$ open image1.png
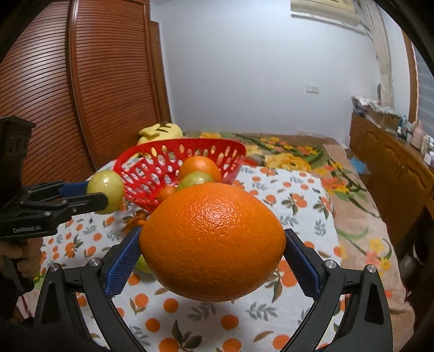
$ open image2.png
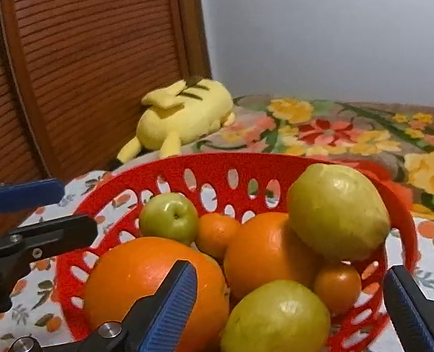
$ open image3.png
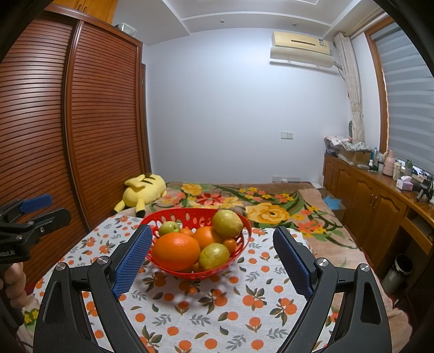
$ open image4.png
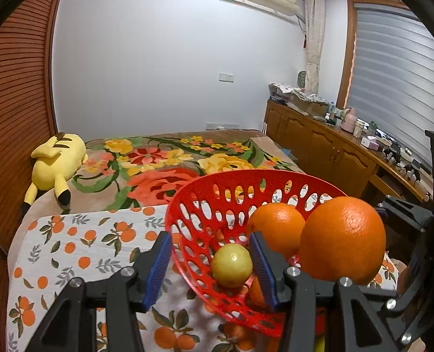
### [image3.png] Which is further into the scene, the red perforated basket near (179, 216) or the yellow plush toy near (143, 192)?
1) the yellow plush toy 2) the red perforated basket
1) the yellow plush toy

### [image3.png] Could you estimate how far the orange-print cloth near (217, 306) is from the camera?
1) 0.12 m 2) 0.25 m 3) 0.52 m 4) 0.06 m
2) 0.25 m

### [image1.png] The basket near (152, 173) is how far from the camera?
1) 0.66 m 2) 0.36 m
2) 0.36 m

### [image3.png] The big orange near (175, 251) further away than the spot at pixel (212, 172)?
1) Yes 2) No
2) No

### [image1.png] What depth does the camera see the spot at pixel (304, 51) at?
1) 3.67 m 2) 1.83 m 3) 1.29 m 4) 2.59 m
3) 1.29 m

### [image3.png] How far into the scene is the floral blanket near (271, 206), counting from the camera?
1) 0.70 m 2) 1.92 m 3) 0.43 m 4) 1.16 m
4) 1.16 m

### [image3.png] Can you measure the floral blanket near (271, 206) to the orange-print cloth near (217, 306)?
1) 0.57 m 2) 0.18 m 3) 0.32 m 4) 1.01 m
4) 1.01 m

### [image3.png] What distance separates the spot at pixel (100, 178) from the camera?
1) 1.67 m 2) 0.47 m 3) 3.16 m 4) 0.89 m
4) 0.89 m

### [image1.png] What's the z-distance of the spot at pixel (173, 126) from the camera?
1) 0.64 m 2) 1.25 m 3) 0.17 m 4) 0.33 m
2) 1.25 m

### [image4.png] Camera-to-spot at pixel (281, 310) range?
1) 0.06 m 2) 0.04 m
1) 0.06 m

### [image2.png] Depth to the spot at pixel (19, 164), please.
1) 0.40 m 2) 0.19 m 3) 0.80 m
3) 0.80 m

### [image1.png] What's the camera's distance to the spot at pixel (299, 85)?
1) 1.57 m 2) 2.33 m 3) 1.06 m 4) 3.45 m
1) 1.57 m

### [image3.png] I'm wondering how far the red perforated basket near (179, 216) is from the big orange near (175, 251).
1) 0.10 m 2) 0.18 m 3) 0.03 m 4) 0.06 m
2) 0.18 m

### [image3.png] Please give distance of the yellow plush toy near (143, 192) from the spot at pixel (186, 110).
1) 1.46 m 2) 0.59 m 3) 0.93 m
1) 1.46 m

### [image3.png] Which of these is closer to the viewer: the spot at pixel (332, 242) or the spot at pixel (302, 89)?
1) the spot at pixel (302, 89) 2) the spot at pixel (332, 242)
2) the spot at pixel (332, 242)

